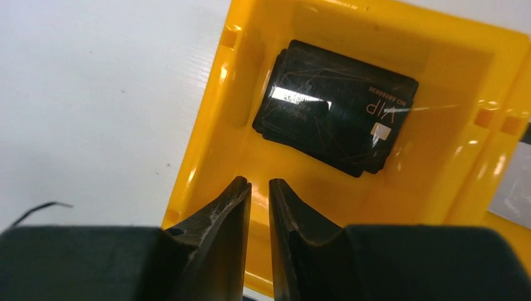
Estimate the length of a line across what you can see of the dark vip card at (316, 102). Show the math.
Physical span: about 9.0 cm
Endpoints: (268, 85), (397, 132)
Apparent span = sqrt((397 - 268)^2 + (132 - 85)^2) = 137 px
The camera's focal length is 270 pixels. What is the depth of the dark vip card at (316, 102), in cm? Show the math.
Distance = focal length * physical span / apparent span = 270 * 9.0 / 137 = 17.7 cm
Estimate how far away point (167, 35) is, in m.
0.20
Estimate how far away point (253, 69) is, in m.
0.15
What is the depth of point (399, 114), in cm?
17.2
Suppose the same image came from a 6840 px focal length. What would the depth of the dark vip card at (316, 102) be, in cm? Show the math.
Distance = focal length * physical span / apparent span = 6840 * 9.0 / 137 = 449.3 cm
